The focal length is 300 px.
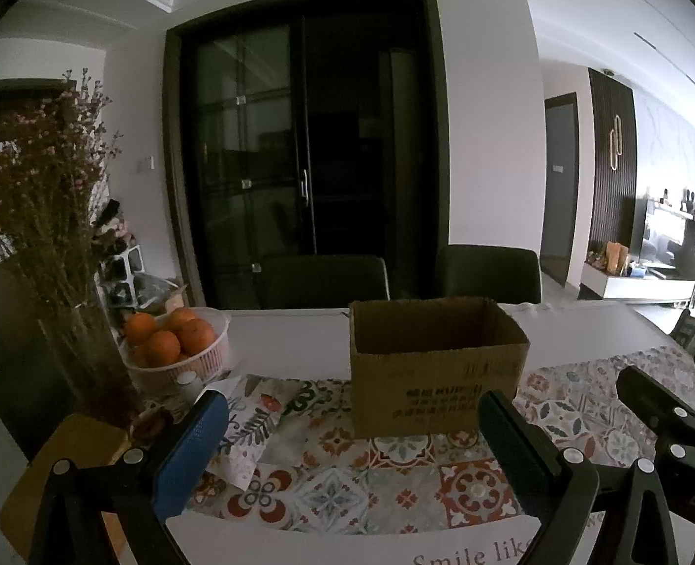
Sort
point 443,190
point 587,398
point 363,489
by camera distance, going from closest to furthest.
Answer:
point 363,489 → point 587,398 → point 443,190

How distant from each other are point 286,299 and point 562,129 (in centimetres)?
341.2

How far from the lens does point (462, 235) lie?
5.025ft

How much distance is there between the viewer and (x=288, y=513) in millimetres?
280

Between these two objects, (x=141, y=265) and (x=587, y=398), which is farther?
(x=141, y=265)

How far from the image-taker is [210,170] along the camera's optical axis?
1.572 metres

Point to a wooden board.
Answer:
(76, 455)

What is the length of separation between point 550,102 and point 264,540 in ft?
13.200

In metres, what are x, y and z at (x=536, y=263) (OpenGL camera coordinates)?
(0.646, 0.078, -0.894)

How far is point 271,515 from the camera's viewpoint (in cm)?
27.6

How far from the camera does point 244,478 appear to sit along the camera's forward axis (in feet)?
0.975

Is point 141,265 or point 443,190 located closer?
point 443,190

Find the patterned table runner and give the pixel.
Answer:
(337, 489)

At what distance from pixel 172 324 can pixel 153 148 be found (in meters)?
1.508

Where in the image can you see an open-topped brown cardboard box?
(435, 381)

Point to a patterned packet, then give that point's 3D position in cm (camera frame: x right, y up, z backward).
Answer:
[253,420], at (-13.0, -18.6, -36.9)

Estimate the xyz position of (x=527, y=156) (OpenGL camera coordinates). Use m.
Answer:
(0.977, 0.713, -1.349)

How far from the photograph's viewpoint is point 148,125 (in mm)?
1356

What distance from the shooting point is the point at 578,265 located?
2403 millimetres

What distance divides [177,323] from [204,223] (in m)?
1.368

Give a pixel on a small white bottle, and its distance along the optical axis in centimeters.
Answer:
[189,383], 41.5 centimeters

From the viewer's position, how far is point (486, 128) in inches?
51.74
